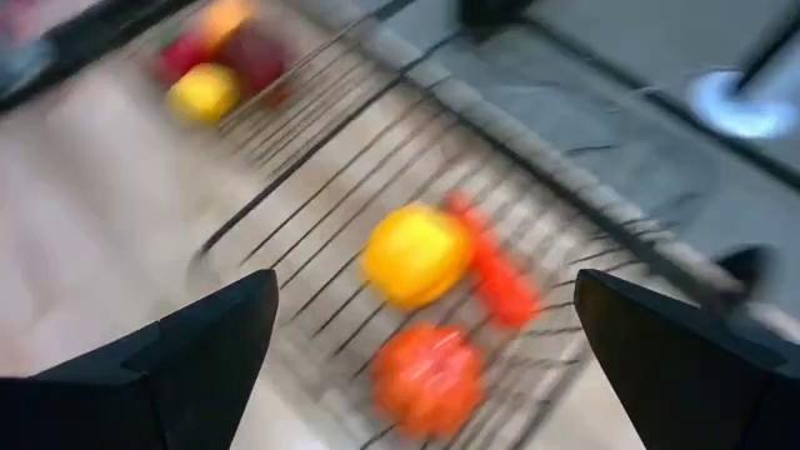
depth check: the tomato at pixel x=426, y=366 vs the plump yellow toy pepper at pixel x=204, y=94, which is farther I think the plump yellow toy pepper.
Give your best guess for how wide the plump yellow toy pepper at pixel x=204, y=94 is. It measures about 7.6 cm.
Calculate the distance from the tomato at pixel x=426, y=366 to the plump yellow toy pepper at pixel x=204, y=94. That's roughly 36.1 cm.
